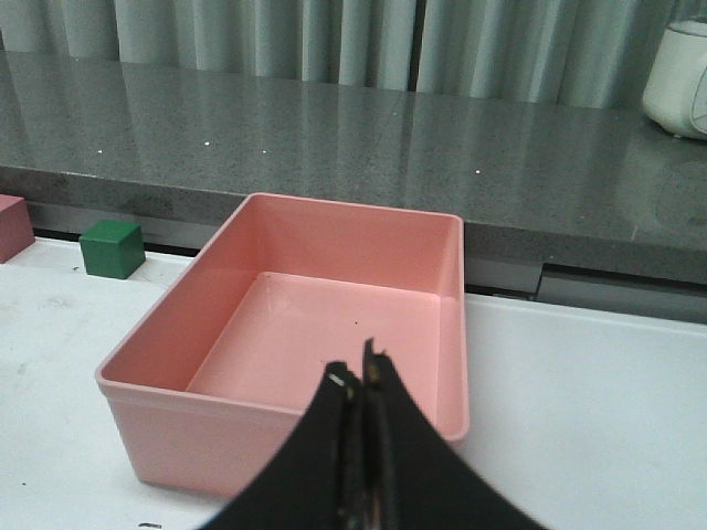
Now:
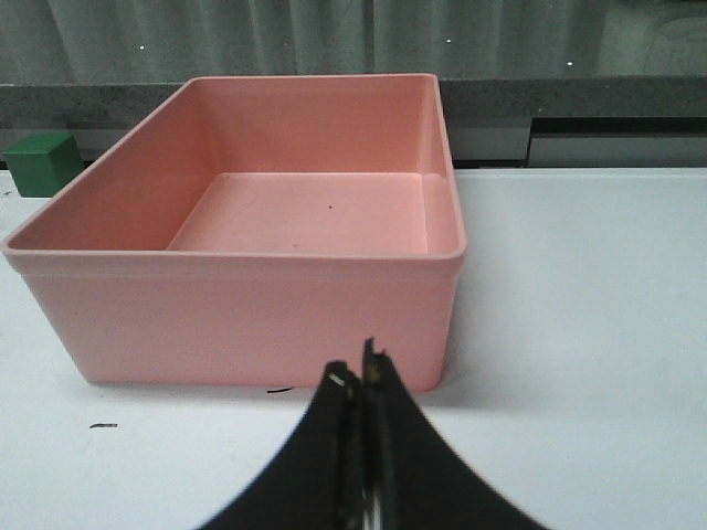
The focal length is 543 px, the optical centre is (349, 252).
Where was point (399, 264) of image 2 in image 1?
hidden
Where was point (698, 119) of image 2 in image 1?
[694, 282]
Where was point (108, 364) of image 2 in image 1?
[159, 471]
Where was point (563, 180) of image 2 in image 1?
[567, 321]
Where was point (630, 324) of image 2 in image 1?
[606, 485]
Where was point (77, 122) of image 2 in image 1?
[145, 212]
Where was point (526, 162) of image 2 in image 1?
[535, 296]
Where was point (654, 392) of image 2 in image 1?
out of view
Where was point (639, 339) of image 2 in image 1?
[611, 503]
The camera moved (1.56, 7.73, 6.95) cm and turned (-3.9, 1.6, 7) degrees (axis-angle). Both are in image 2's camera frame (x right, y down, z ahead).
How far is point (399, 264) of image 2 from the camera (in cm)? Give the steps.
Match in image 1: hidden, so can't triangulate
Depth by eye ≈ 25.9 cm
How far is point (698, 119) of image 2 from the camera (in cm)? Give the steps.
Match in image 1: (694, 282)
Lens distortion: small
Without the rotation = (694, 282) rotated by (3.9, -1.6, -7) degrees = (672, 204)
Parallax in y = 204 − 119 = 85 px
Pixels from centre = 204 − 252 = -48 px
Depth = (focal length × move down − pixels from centre × move ahead) / parallax = (543 × 7.73 − (-48) × 6.95) / 85 = (4197.39 − (-333.6)) / 85 = 4530.99 / 85 = 53.3 cm
